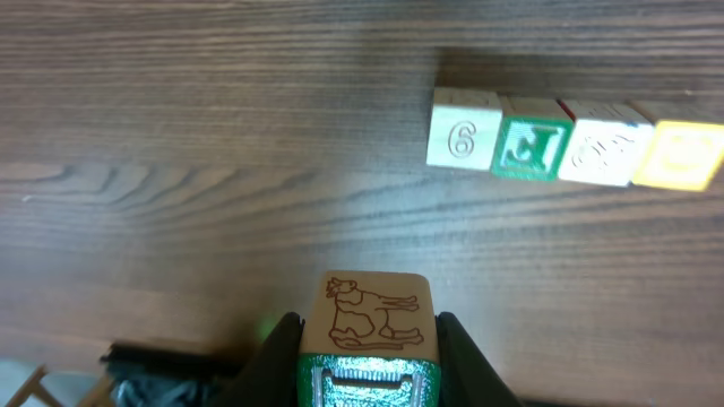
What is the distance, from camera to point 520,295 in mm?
247

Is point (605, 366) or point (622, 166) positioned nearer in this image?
point (622, 166)

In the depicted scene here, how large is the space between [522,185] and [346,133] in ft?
0.34

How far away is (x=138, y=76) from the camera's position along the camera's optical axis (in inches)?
8.31

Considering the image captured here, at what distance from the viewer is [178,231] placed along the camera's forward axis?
0.27 m

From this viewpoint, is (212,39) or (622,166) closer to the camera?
(622,166)

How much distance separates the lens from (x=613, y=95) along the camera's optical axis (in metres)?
0.17

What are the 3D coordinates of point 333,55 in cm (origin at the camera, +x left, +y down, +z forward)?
(1.5, -7.5, 18.6)

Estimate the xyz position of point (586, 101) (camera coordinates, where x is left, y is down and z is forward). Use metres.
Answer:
(-0.107, -0.050, 0.176)

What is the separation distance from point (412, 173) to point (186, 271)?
0.666ft

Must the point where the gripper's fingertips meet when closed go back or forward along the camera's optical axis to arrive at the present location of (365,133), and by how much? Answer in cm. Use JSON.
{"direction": "forward", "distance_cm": 11.1}

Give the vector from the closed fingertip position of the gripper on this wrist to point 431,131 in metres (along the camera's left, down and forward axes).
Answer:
(-0.032, -0.067, 0.072)

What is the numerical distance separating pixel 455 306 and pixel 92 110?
0.27 meters

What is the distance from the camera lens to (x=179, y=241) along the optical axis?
0.28 m

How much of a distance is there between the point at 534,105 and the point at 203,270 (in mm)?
259

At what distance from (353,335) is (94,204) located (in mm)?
281

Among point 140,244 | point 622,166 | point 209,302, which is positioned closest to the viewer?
point 622,166

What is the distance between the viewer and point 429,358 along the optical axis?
0.07m

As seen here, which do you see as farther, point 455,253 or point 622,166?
point 455,253

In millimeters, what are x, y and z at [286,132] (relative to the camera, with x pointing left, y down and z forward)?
(45, -42, 214)

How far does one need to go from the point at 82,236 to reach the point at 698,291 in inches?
17.31

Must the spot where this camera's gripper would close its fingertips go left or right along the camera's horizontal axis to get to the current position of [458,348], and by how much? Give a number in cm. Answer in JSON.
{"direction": "right", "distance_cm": 2.0}

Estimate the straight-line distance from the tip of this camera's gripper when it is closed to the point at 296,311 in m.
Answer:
0.21

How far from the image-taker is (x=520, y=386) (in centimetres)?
29.7

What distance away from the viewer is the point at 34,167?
26.4 centimetres

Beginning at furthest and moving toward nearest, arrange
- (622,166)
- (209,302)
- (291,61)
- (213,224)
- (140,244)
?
(209,302), (140,244), (213,224), (291,61), (622,166)

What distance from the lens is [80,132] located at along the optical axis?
23.9 centimetres
